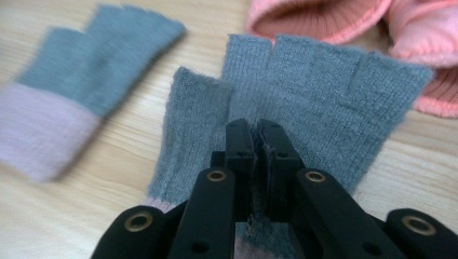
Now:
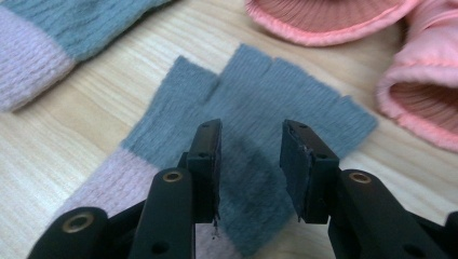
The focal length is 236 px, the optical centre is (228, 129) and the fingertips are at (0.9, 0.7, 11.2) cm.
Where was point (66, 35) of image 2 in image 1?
[90, 96]
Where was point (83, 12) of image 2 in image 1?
[99, 72]
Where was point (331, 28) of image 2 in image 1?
[323, 37]
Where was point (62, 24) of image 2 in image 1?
[83, 88]
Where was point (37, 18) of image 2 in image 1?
[57, 88]
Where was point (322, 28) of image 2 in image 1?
[316, 38]
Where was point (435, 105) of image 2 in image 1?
[432, 83]
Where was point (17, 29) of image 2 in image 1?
[43, 102]
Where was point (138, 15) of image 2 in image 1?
[148, 63]
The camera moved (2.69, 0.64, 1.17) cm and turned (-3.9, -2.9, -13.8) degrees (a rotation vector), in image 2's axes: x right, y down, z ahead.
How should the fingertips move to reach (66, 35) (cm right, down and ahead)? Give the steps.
In image 1: (90, 96)
Lens distortion: small
Corrected for the turn = (90, 96) rotated by (3.9, 2.9, 13.8) degrees = (117, 50)
Disparity in x = 117 - 66 = 51 px
Pixels from centre = 117 - 228 = -111 px
Depth = (focal length * move right - pixels from centre * move ahead) / disparity = (236 * 2.69 - (-111) * 1.17) / 51 = (634.84 - (-129.87)) / 51 = 764.71 / 51 = 15.0 cm
Right of the camera ≈ -10.4 cm
Down from the camera ≈ -6.1 cm
From the fingertips = (right, down, depth) - fingertips = (-10.4, -6.1, 15.0) - (0.9, 0.7, 11.2) = (-11.3, -6.8, 3.8) cm
Would closing now pinch that exact spot? no
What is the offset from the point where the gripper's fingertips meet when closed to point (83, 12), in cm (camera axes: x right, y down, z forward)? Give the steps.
In image 1: (99, 72)
Lens distortion: small
Corrected for the turn = (99, 72) rotated by (3.9, 2.9, 13.8) degrees = (130, 29)
Disparity in x = 130 - 83 = 47 px
Pixels from centre = 130 - 228 = -98 px
Depth = (focal length * move right - pixels from centre * move ahead) / disparity = (236 * 2.69 - (-98) * 1.17) / 47 = (634.84 - (-114.66)) / 47 = 749.5 / 47 = 15.9 cm
Right of the camera ≈ -9.9 cm
Down from the camera ≈ -8.0 cm
From the fingertips = (right, down, depth) - fingertips = (-9.9, -8.0, 15.9) - (0.9, 0.7, 11.2) = (-10.8, -8.7, 4.7) cm
Would closing now pinch that exact spot? no
